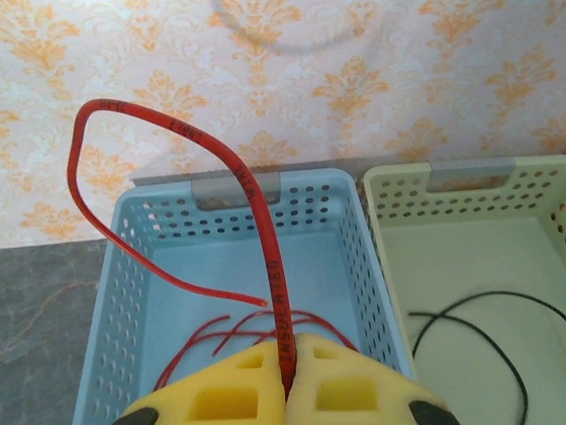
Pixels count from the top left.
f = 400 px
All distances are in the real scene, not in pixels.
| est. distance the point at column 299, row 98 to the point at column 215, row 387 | 27.2 cm |
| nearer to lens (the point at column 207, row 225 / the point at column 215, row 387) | the point at column 215, row 387 |
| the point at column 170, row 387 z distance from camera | 6.9 cm |
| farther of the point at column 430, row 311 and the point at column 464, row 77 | the point at column 430, row 311 |
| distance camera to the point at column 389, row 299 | 28.6 cm |
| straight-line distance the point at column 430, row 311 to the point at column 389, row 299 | 9.8 cm |
